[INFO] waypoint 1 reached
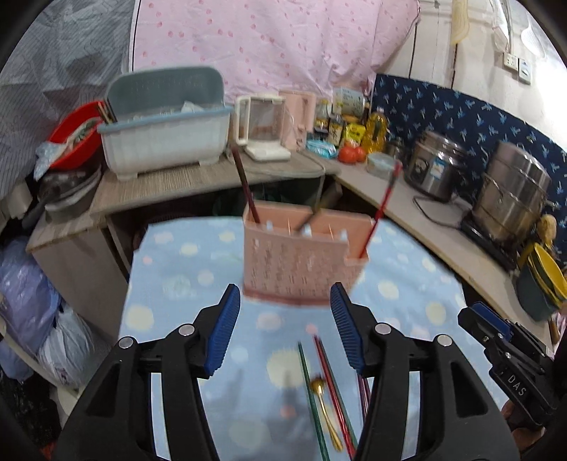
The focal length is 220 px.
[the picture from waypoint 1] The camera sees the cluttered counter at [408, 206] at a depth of 65.4cm.
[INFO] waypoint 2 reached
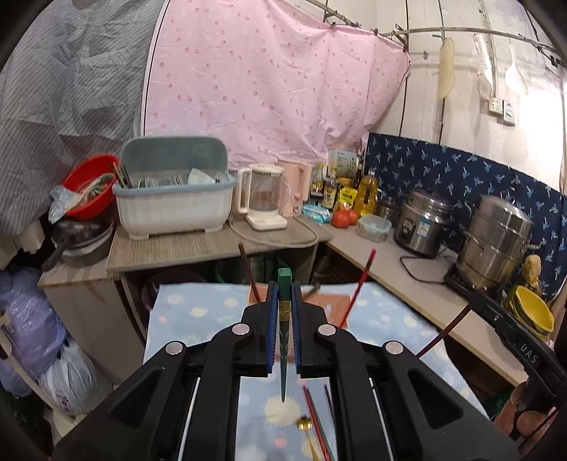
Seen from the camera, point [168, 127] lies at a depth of 69.3cm.
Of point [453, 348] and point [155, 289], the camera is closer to point [453, 348].
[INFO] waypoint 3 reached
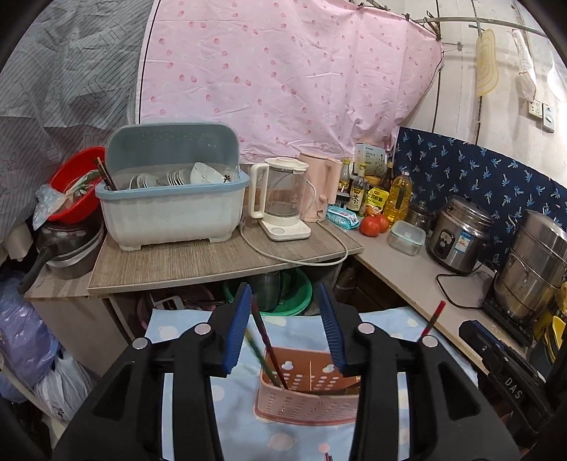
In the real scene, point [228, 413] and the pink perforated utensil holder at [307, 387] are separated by 13.6cm, point to point.
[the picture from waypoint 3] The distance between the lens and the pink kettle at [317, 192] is 75.0cm.
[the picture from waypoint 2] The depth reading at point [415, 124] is 105.6cm.
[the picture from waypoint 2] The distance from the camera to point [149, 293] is 73.4cm.
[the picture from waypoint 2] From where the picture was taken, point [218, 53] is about 63.2cm away.
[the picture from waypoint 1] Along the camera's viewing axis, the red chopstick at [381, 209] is 30.3cm out.
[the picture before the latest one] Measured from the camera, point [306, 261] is 95.4cm away.
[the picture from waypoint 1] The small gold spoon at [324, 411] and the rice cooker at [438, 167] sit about 85.9cm from each other.
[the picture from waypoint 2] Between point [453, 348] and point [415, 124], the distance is 122.4cm.
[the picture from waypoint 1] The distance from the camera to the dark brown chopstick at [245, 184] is 29.1cm.
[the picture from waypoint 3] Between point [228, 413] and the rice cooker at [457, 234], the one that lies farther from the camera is the rice cooker at [457, 234].
